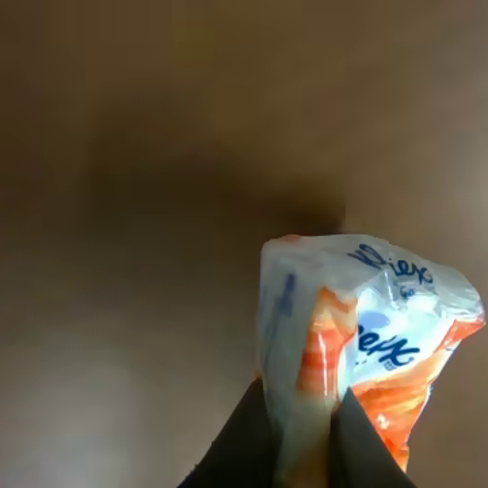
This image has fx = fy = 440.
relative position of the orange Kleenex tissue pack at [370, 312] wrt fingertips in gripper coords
1.5 centimeters right, 2.1 centimeters up and 0.4 centimeters forward, relative to the hand.

